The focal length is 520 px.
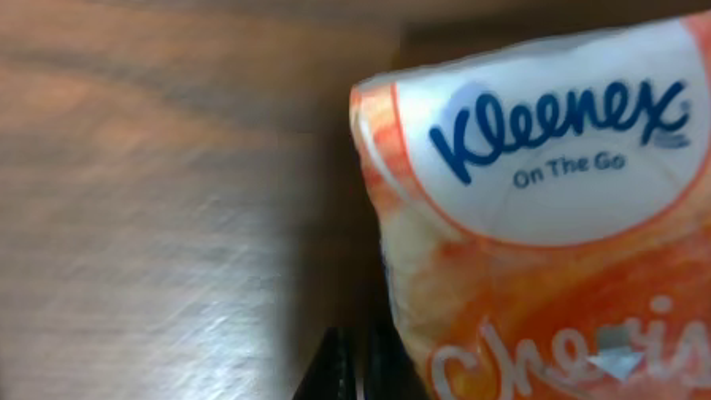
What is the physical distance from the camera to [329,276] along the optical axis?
0.10 m

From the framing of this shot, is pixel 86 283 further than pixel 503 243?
Yes

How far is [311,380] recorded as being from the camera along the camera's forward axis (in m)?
0.07

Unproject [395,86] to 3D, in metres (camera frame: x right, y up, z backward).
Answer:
(0.006, 0.017, -0.078)

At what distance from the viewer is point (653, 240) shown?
74mm

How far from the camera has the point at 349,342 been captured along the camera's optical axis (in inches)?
3.86

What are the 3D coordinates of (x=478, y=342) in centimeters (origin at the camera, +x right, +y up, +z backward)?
(1.8, -2.1, -7.9)

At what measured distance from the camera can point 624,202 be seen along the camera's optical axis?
0.07 meters

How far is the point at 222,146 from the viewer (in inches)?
3.75

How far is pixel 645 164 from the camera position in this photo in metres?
0.07

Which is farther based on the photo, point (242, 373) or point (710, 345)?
point (242, 373)

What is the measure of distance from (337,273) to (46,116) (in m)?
0.06

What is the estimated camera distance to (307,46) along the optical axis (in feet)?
0.30

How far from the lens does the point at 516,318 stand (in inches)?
3.01

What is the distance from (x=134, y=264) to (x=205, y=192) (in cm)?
2.1

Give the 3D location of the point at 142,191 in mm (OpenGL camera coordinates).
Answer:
(-41, 2, -98)

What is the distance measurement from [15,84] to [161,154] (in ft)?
0.11

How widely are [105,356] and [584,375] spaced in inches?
3.51

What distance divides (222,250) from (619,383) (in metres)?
0.07

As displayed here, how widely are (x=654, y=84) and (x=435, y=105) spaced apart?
0.03 meters

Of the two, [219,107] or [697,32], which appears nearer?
[697,32]
